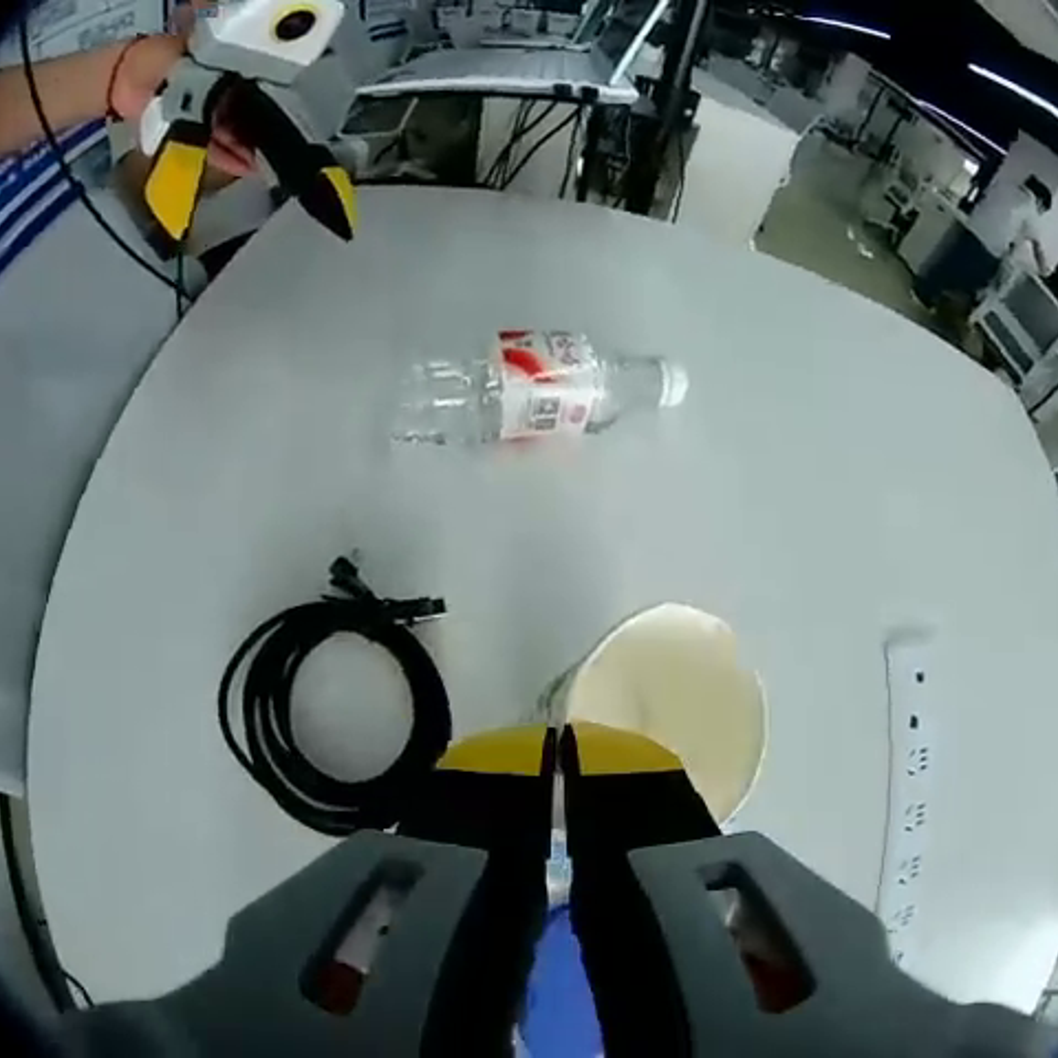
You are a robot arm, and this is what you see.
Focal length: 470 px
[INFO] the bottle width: 6 centimeters.
